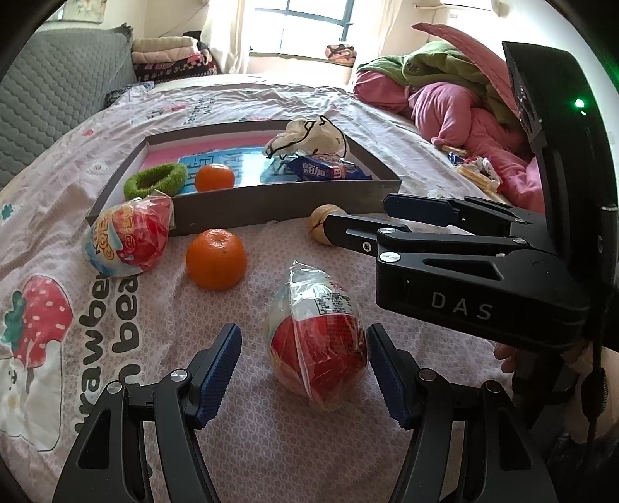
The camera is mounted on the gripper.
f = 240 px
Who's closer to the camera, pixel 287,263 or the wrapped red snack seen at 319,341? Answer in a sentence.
It looks like the wrapped red snack seen at 319,341 is nearer.

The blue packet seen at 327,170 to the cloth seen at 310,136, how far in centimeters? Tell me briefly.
~5.5 centimetres

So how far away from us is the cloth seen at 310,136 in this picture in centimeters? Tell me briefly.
Close to 23.2 centimetres.

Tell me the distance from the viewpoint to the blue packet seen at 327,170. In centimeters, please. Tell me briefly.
21.4 centimetres, roughly.

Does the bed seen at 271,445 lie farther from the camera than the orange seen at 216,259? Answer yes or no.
No

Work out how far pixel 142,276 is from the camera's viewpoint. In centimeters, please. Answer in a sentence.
It's roughly 14.0 centimetres from the lens.

